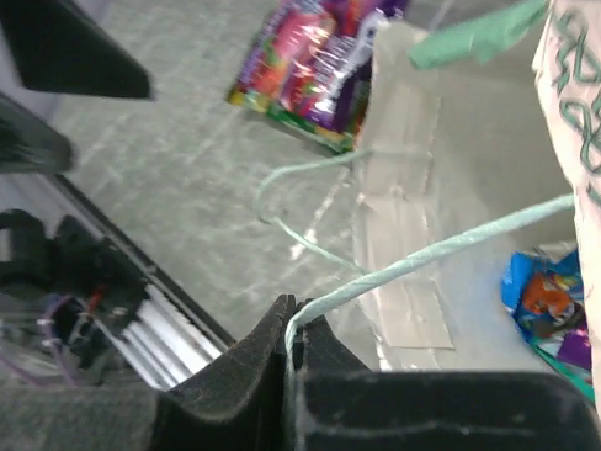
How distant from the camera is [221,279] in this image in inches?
20.70

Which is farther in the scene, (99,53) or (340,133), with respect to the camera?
(340,133)

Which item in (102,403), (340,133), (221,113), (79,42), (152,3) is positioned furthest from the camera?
(152,3)

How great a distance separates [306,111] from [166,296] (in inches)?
10.67

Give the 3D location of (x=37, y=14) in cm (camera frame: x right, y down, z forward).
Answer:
(-12.7, -10.2, 24.1)

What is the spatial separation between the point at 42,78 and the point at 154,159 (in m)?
0.36

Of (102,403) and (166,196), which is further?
(166,196)

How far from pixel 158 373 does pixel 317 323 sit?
477 millimetres

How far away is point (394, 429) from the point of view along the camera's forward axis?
32mm

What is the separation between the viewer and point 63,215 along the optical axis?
690 mm

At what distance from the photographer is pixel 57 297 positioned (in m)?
0.63

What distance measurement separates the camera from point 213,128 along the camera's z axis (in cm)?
57.8

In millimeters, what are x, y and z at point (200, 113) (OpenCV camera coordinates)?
(-121, -134, 594)

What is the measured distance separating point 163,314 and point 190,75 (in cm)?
29.6

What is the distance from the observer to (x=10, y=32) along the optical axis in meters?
0.25

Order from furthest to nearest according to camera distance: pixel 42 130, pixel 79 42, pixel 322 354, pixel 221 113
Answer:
pixel 221 113
pixel 79 42
pixel 42 130
pixel 322 354

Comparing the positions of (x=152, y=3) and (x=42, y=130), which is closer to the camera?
(x=42, y=130)

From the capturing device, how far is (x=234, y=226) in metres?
0.53

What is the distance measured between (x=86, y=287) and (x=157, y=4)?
1.292 ft

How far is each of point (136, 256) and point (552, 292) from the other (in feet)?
1.57

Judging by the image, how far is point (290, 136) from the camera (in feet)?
1.70

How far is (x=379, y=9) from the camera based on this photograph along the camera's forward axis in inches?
16.76

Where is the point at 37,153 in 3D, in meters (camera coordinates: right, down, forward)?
(-0.102, -0.028, 0.191)
